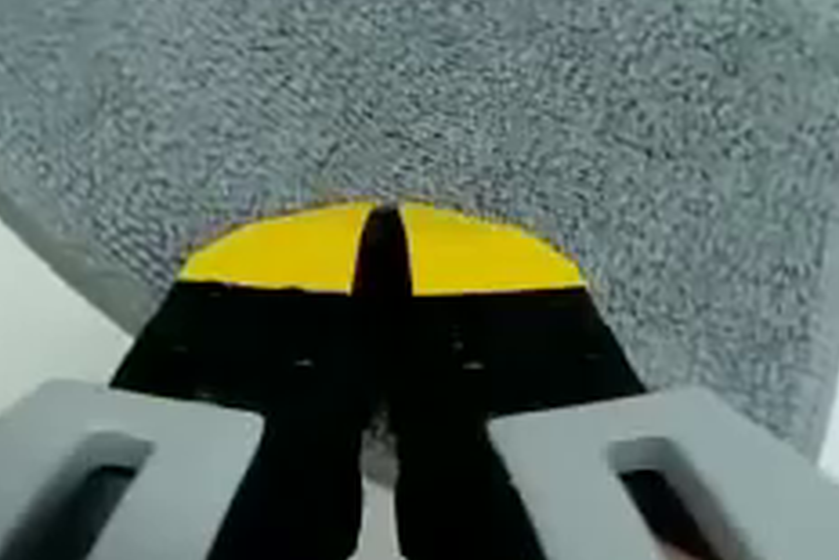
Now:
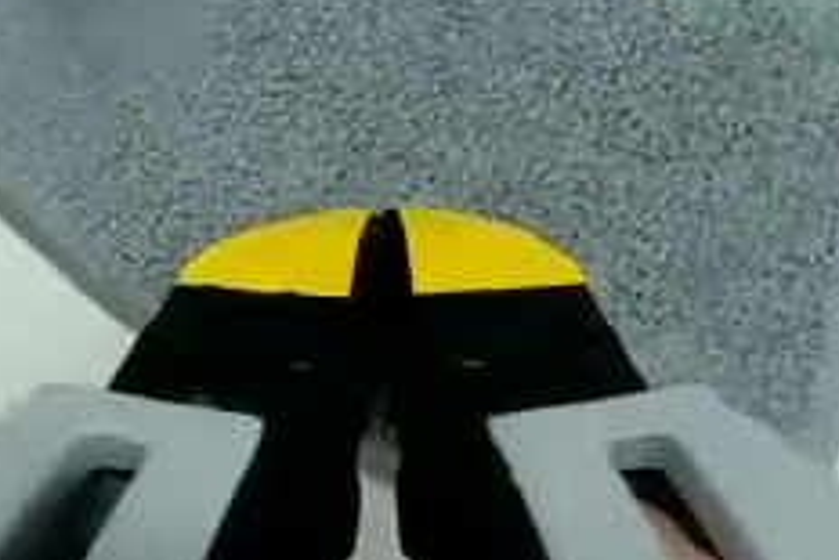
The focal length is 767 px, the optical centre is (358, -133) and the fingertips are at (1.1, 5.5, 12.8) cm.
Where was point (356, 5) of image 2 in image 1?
out of view
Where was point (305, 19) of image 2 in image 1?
out of view
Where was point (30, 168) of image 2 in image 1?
out of view
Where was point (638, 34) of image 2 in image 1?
[652, 23]
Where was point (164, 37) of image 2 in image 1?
out of view
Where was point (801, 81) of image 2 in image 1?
[800, 89]
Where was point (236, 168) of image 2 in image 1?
[221, 130]
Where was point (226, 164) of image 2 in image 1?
[209, 126]
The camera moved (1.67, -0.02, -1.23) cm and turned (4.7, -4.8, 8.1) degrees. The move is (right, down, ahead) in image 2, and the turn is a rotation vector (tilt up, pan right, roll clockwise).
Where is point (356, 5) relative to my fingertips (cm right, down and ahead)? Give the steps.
In image 1: out of view, so can't triangulate
Depth ~ 16.2 cm
Right of the camera = (x - centre x) * depth / focal length = (356 - 358) * 16.2 / 767 = 0.0 cm
Down from the camera = (y - centre y) * depth / focal length = (5 - (-133)) * 16.2 / 767 = 2.9 cm
Offset = (right, down, depth) - fingertips = (0.0, 2.9, 16.2) - (1.1, 5.5, 12.8) = (-1.1, -2.6, 3.4) cm
Between the fingers? no
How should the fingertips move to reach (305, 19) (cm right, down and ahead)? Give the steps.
In image 1: out of view, so can't triangulate
Depth ~ 16.1 cm
Right of the camera = (x - centre x) * depth / focal length = (305 - 358) * 16.1 / 767 = -1.1 cm
Down from the camera = (y - centre y) * depth / focal length = (19 - (-133)) * 16.1 / 767 = 3.2 cm
Offset = (right, down, depth) - fingertips = (-1.1, 3.2, 16.1) - (1.1, 5.5, 12.8) = (-2.2, -2.3, 3.3) cm
Between the fingers? no
